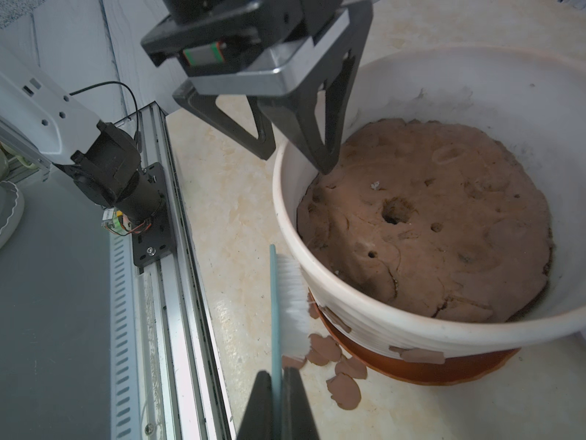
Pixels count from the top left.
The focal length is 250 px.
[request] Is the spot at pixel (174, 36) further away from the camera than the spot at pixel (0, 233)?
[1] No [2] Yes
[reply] 1
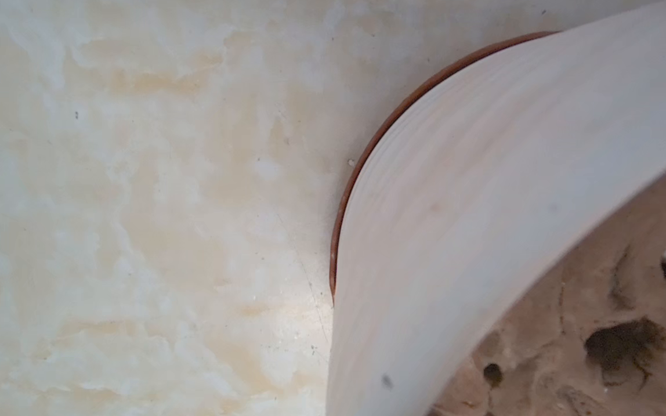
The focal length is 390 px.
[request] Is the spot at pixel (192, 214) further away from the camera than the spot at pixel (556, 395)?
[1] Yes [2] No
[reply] 1
